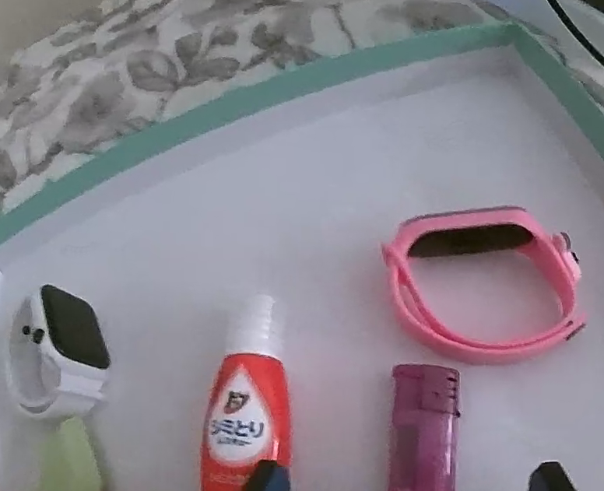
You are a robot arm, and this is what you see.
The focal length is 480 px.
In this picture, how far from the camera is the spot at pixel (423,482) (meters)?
~0.118 m
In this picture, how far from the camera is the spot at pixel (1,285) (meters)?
~0.226 m
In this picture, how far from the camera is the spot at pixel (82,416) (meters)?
~0.165 m
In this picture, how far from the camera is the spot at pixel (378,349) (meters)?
~0.151 m
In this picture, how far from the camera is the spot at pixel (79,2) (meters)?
~0.430 m
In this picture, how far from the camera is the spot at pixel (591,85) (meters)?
~0.196 m
